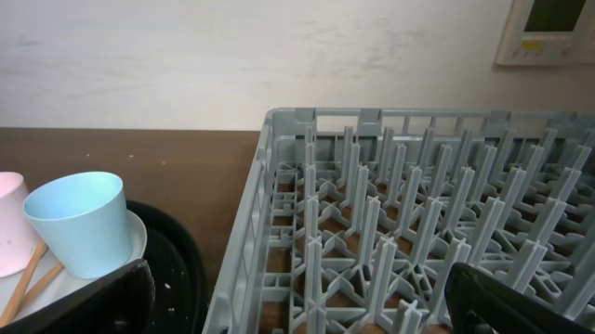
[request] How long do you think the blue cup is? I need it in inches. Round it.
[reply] 4in.
